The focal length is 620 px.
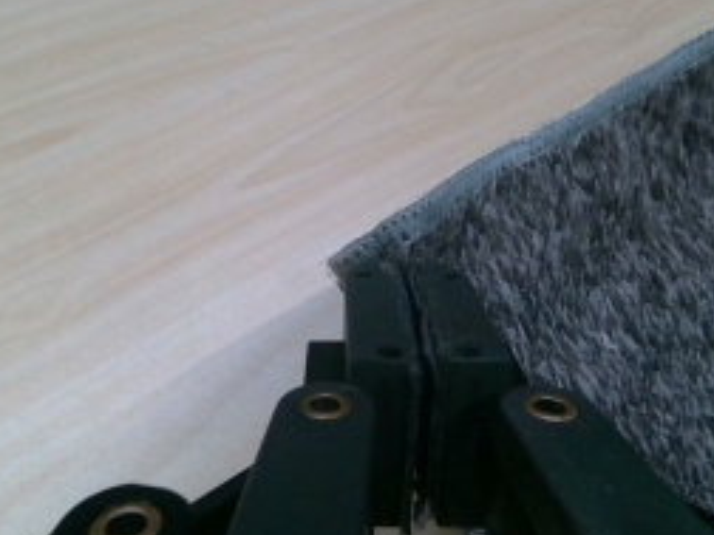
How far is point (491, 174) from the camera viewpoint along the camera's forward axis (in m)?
0.099

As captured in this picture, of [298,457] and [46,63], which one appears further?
[46,63]

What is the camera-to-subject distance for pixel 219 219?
204mm

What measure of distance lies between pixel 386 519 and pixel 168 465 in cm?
9.6

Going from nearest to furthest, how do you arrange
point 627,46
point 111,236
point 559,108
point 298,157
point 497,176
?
point 497,176
point 111,236
point 298,157
point 559,108
point 627,46

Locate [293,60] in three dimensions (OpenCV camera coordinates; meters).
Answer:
(-0.026, -0.084, 0.252)

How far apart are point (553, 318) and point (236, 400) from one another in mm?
97

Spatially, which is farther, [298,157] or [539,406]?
[298,157]

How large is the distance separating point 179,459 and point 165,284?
0.182 feet

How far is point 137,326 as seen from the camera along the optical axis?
0.180 meters

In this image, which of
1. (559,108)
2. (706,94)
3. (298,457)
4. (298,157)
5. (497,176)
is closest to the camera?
(298,457)

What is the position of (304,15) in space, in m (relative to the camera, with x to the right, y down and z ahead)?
(-0.023, -0.109, 0.269)

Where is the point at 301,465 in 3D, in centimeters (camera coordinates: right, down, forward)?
(-0.6, 2.0, 6.2)

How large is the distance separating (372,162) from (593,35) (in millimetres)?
130

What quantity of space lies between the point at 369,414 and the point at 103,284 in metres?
0.143

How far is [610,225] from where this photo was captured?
0.132 meters

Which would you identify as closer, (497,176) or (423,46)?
(497,176)

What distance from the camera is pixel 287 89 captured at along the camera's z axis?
0.242 m

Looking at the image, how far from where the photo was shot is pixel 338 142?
227mm

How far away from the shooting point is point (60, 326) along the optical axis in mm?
178

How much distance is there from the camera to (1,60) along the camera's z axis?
239 mm

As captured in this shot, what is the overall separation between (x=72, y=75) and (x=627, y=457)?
0.797ft

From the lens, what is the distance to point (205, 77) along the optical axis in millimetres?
242
